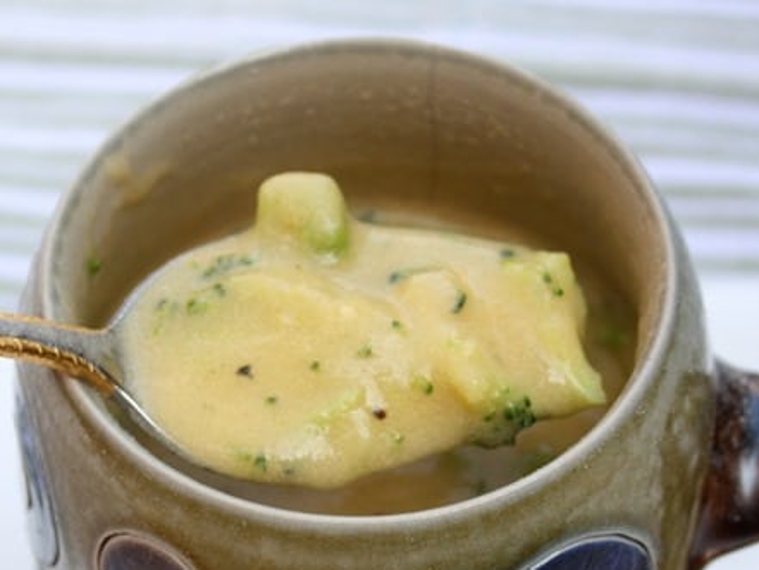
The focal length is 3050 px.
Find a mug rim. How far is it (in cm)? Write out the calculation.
Pixel: (438, 512)
Edge pixels: (35, 285), (675, 295)
Apparent size = √((675 - 35)² + (295 - 285)²) = 640 px
Physical size ≈ 8.2 cm
Distance from the camera = focal length · physical size / apparent size = 3050 · 8.2 / 640 = 39.1 cm
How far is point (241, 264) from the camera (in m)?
0.412
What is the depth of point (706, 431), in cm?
40.4
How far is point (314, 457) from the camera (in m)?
0.389
